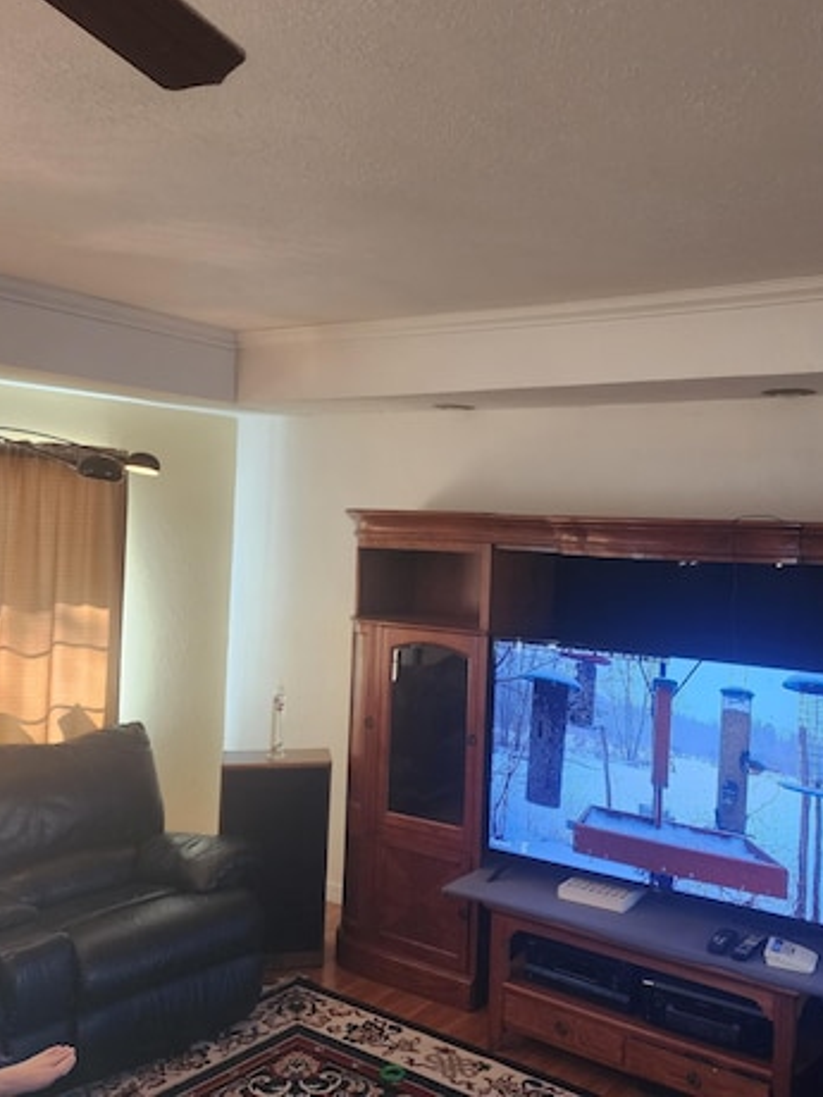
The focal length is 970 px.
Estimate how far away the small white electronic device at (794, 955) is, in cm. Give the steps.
Endpoints: (763, 949), (817, 965)
Physical size: about 17.2 cm
Size in pixels = sqrt((817 - 763)^2 + (965 - 949)^2) = 56 px
Depth = focal length * physical size / size in pixels = 970 * 17.2 / 56 = 297.9 cm
